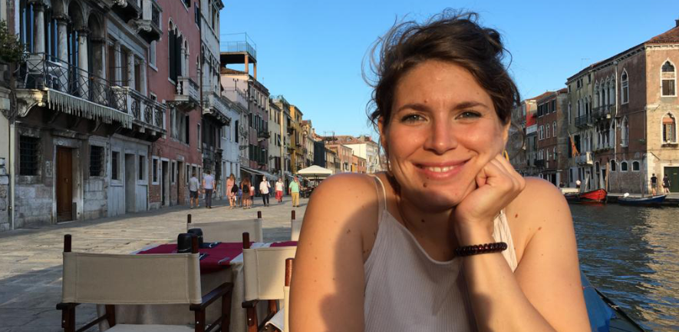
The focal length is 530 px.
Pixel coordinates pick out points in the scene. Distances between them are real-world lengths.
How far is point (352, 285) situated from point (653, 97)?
41.7 metres

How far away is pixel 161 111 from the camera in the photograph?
20.9m

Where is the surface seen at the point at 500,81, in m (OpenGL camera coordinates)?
(0.43, 0.22, -1.39)

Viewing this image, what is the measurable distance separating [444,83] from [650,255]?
9.98m

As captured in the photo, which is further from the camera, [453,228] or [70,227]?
[70,227]

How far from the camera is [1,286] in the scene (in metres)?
5.42

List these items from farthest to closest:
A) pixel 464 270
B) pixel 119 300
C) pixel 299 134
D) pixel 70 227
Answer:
pixel 299 134 → pixel 70 227 → pixel 119 300 → pixel 464 270

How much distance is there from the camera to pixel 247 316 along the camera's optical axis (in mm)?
3047

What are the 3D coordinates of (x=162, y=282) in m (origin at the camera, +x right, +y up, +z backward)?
(-0.90, -0.59, -2.68)

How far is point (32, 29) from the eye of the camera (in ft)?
41.9

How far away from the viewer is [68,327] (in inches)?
110

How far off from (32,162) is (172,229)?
4336mm

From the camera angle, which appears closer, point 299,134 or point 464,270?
point 464,270

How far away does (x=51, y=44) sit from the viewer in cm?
1362

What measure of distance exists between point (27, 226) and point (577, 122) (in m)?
46.8

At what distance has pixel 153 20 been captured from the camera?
20781 mm

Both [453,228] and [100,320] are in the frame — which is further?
[100,320]

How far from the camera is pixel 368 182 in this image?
1475mm

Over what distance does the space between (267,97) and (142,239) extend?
42.9 metres

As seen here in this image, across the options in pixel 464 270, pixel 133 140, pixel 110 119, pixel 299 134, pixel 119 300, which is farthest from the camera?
pixel 299 134

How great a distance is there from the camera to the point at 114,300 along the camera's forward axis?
2664mm

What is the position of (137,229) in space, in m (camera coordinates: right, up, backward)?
(-4.51, -1.42, -11.76)

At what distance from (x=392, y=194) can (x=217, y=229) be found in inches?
143
